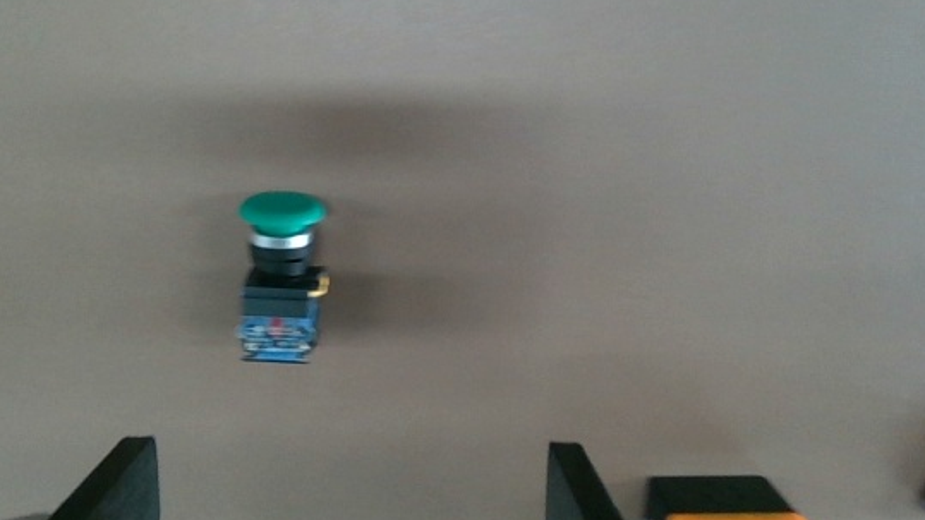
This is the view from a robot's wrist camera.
**how to center the jaws on the green-capped button @ x=273, y=213? left or right, up or down, how much
In centimeters, please. Return JSON. Count left and down as positive.**
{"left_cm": 4.6, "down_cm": -4.5}

**What is the depth gap between the gripper fingertips and the green-capped button @ x=273, y=213, along the approach direction only? In centimeters, please. Return JSON.**
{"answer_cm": 14.5}

